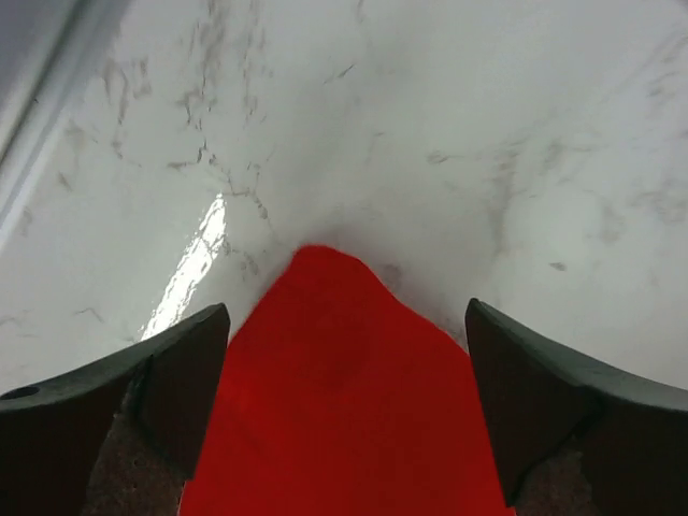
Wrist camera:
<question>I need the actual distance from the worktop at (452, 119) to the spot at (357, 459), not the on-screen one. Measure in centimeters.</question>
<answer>22.4 cm</answer>
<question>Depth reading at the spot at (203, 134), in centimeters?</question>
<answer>22.7 cm</answer>
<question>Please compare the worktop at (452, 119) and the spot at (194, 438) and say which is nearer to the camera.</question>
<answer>The spot at (194, 438)</answer>
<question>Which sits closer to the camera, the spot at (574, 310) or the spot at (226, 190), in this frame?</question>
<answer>The spot at (226, 190)</answer>
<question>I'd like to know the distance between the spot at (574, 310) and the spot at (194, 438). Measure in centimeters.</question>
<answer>26.0 cm</answer>
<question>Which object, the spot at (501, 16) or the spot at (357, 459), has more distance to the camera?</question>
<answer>The spot at (357, 459)</answer>
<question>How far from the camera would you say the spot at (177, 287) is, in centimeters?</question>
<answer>24.2 cm</answer>
